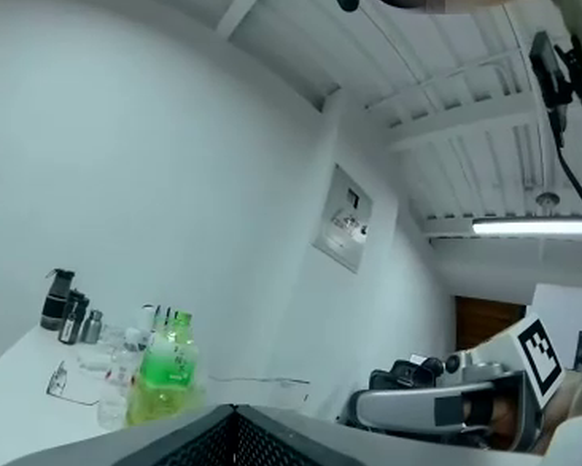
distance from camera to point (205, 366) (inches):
43.8
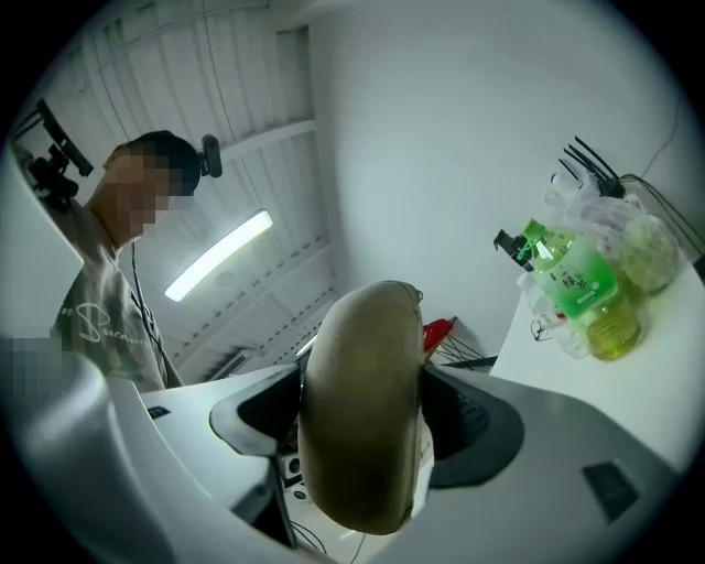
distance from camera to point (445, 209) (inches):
37.4
